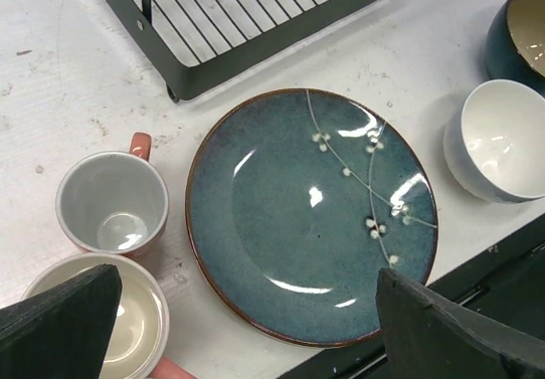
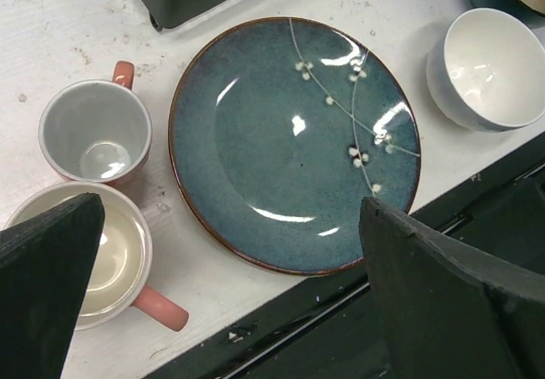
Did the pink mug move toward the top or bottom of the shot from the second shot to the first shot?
bottom
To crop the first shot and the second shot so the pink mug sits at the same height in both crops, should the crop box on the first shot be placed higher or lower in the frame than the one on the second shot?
lower
